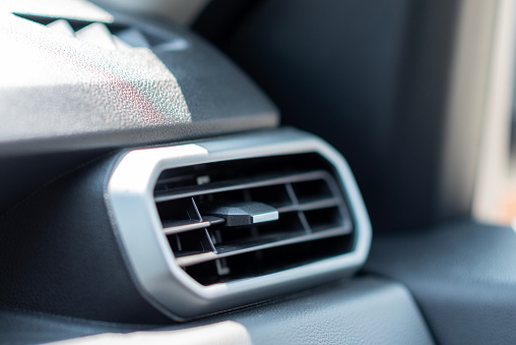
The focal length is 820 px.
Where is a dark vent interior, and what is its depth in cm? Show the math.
Position in the image: (258, 237)
Opposite edges: (163, 221), (347, 211)
Size in pixels = √((347 - 163)² + (221 - 211)²) = 184 px
True size ≈ 10.9 cm
Depth = focal length · true size / size in pixels = 820 · 10.9 / 184 = 48.6 cm
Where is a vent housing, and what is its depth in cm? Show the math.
Position in the image: (237, 220)
Opposite edges: (117, 230), (365, 210)
Size in pixels = √((365 - 117)² + (230 - 210)²) = 249 px
True size ≈ 14.0 cm
Depth = focal length · true size / size in pixels = 820 · 14.0 / 249 = 46.1 cm
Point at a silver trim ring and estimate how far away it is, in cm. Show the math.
Position in the image: (158, 250)
Opposite edges: (116, 228), (368, 216)
Size in pixels = √((368 - 116)² + (228 - 216)²) = 252 px
True size ≈ 13.0 cm
Depth = focal length · true size / size in pixels = 820 · 13.0 / 252 = 42.3 cm
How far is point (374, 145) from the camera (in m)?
0.579
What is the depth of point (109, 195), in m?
0.416
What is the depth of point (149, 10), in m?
0.585
